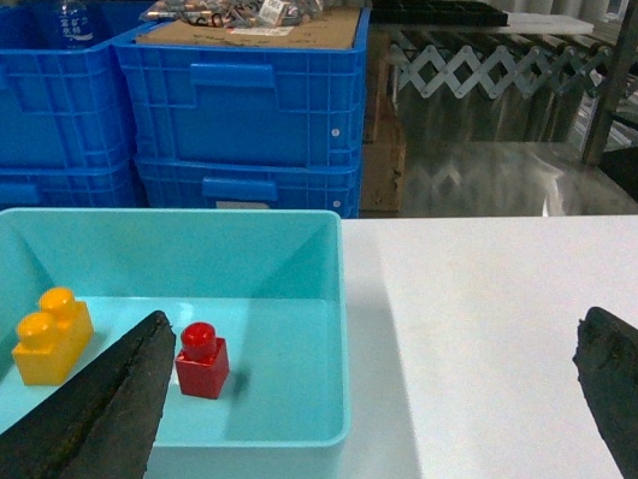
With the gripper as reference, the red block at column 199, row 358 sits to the left.
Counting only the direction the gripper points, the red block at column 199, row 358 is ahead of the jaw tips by 7.1 inches.
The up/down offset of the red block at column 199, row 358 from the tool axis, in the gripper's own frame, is 8.5 inches down.
